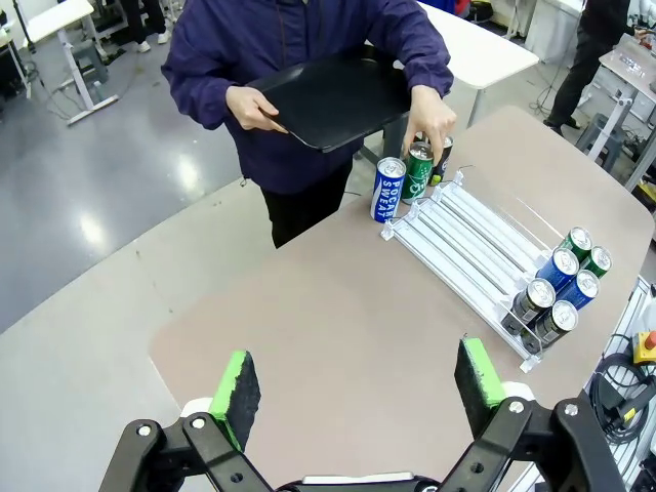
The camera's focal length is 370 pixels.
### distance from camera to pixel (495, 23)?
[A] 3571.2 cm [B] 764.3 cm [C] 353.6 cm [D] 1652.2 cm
[C]

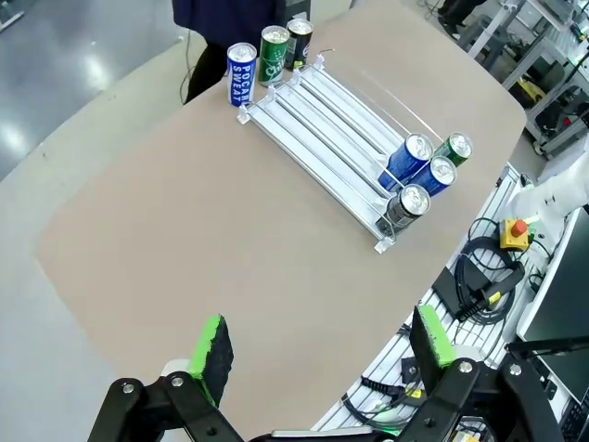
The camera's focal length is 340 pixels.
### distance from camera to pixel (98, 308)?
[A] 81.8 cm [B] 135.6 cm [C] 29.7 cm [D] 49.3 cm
[D]

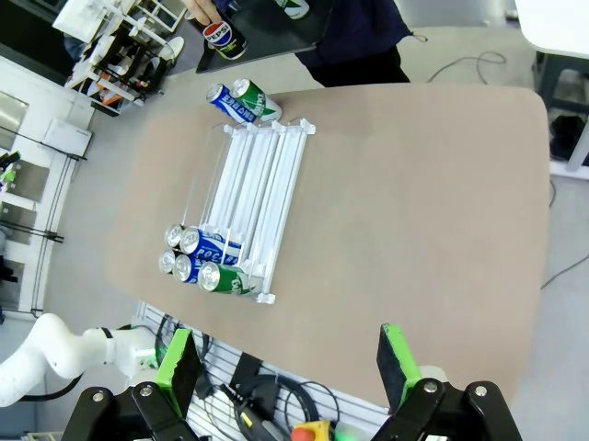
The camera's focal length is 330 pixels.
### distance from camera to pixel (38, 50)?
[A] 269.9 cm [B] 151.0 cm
[A]

